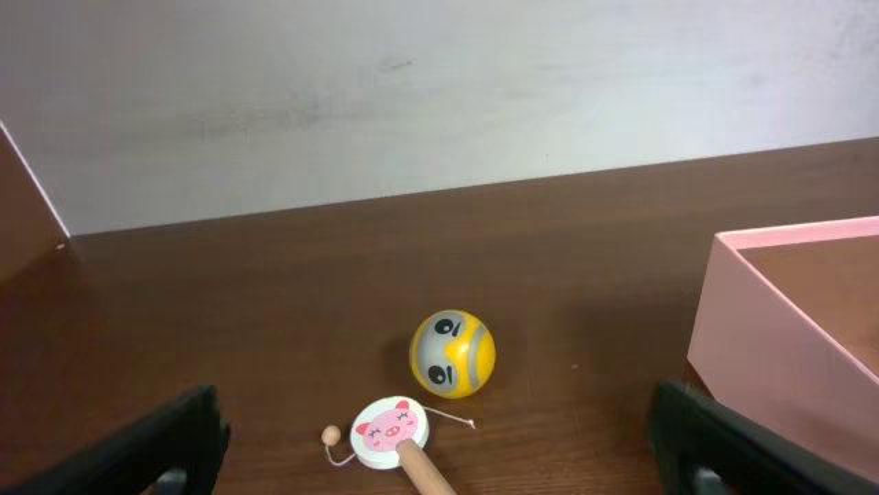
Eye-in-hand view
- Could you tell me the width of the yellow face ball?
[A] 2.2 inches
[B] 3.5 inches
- A
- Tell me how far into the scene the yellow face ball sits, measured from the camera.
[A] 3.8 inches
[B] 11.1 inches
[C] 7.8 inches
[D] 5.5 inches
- B
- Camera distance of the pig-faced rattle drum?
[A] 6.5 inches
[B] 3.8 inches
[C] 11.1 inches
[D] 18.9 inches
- C
